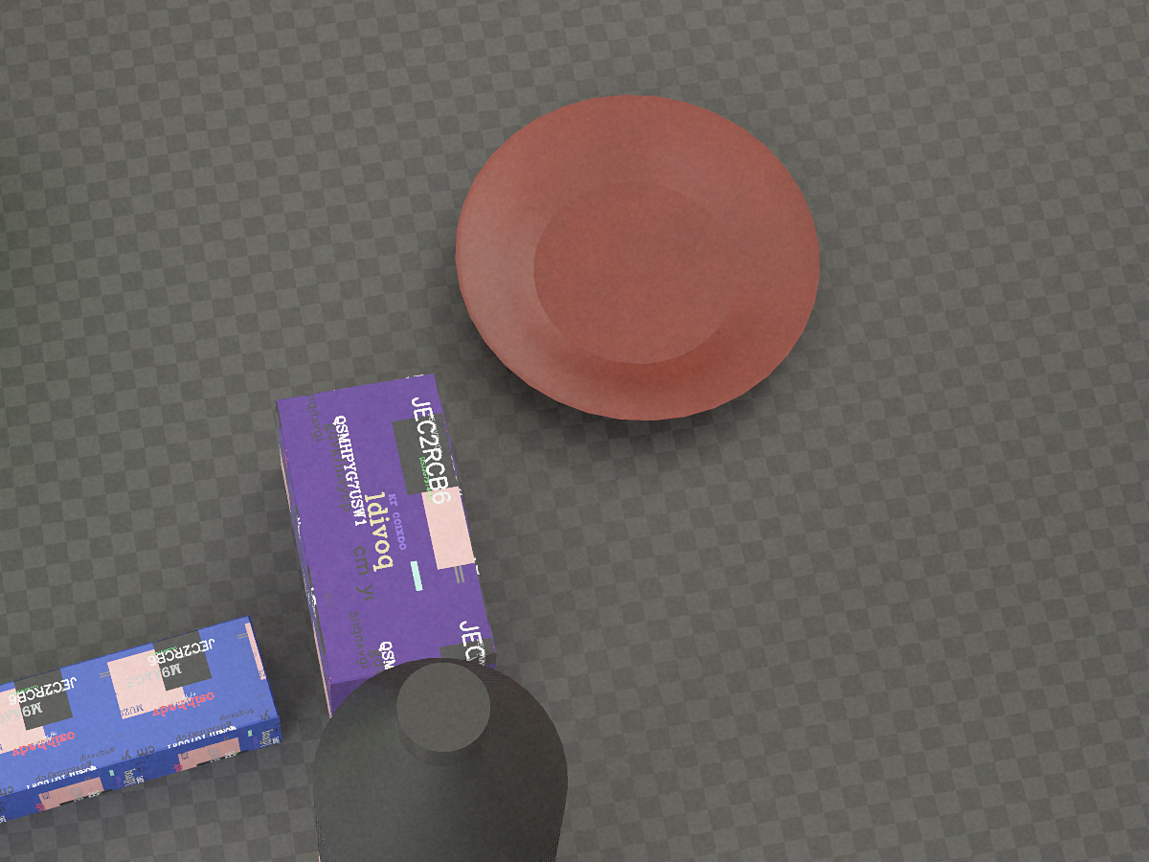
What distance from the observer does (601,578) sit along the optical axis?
1.274 meters

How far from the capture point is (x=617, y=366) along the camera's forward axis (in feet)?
4.297

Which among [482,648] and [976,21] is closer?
[482,648]

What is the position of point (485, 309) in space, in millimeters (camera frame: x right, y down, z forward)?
(-40, -55, 1303)

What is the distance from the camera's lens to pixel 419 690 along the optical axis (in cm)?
92.2

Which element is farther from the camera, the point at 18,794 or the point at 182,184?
the point at 182,184

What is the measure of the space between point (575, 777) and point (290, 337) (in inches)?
9.58

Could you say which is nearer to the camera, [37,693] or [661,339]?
[37,693]

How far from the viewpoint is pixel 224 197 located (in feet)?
4.395

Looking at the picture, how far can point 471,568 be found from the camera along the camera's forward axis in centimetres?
119.6

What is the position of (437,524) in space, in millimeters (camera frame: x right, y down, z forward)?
(-57, 39, 1203)

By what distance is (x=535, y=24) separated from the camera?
1387 millimetres

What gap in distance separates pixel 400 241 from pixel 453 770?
17.74 inches

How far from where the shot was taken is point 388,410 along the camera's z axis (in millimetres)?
1223

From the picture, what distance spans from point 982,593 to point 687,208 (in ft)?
0.748

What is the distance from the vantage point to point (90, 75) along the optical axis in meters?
1.362

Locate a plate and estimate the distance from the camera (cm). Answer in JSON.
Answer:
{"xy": [637, 258], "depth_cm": 133.4}

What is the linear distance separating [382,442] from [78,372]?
169mm
